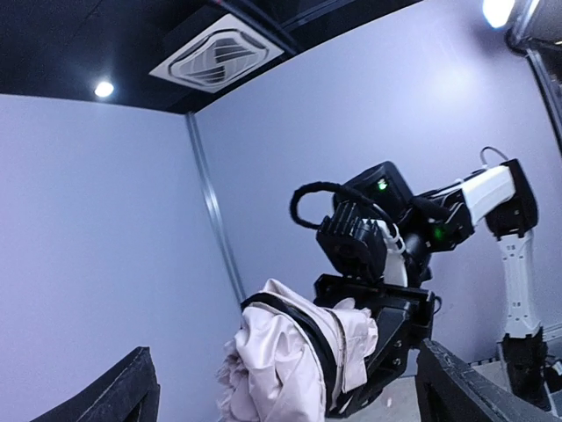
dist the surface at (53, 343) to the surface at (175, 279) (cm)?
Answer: 38.5 cm
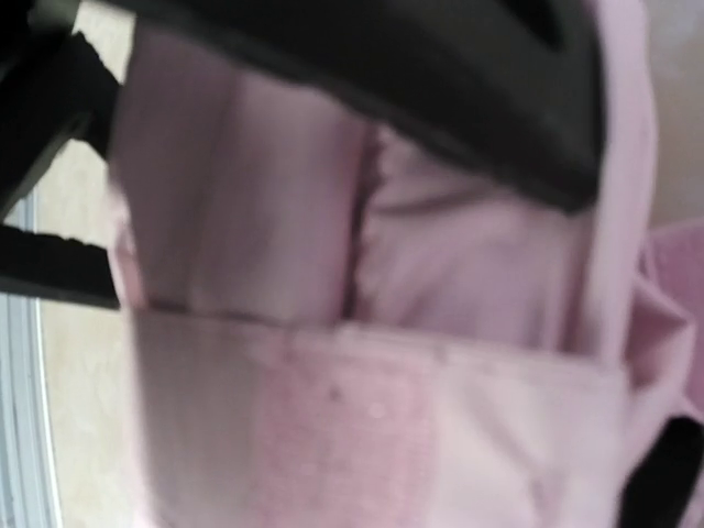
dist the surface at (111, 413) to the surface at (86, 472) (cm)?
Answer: 3.3 cm
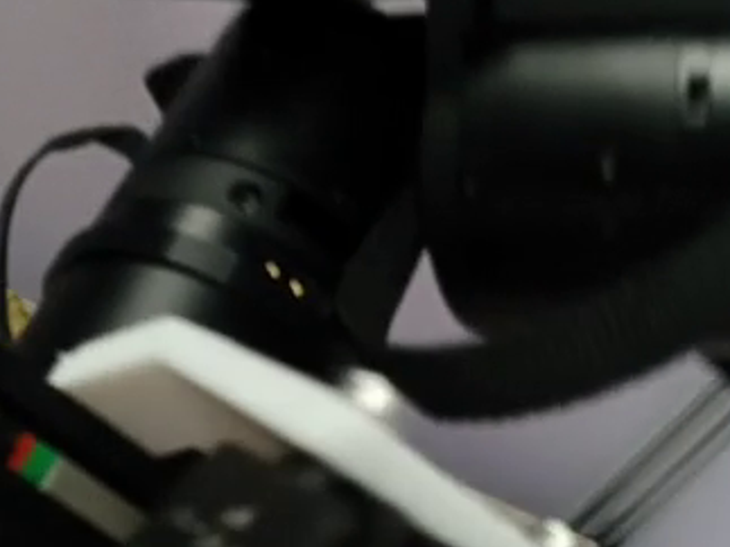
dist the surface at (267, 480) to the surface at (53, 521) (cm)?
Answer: 5.8 cm
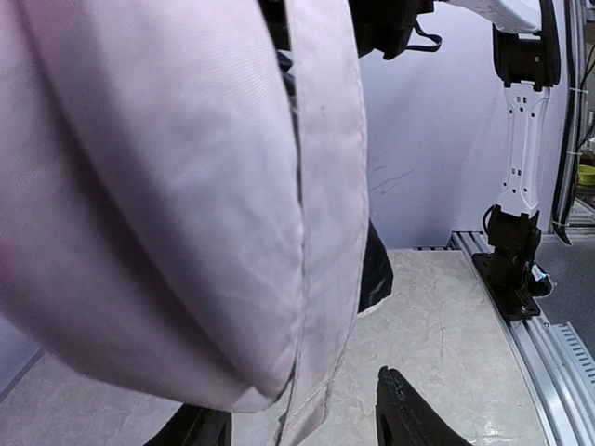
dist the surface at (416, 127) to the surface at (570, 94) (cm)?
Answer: 39.2 cm
